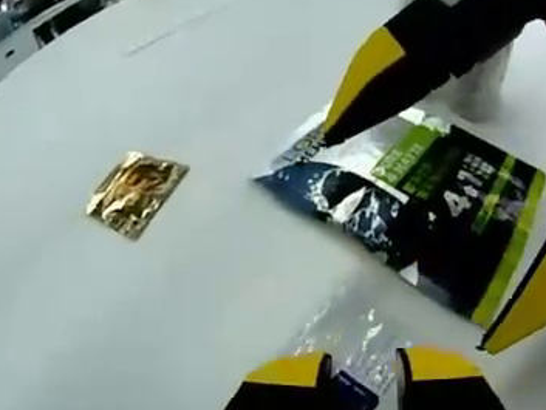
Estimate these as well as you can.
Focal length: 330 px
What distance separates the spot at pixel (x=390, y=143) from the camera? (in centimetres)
Looks like 19.5 cm.

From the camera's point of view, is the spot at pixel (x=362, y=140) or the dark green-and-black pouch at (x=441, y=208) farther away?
The spot at pixel (x=362, y=140) is farther.

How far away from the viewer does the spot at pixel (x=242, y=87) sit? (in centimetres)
Its depth is about 27.8 cm.

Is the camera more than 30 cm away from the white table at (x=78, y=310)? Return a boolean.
false

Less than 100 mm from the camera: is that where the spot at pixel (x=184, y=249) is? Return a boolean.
false

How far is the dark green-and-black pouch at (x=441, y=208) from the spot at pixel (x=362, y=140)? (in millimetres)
Close to 69 mm.

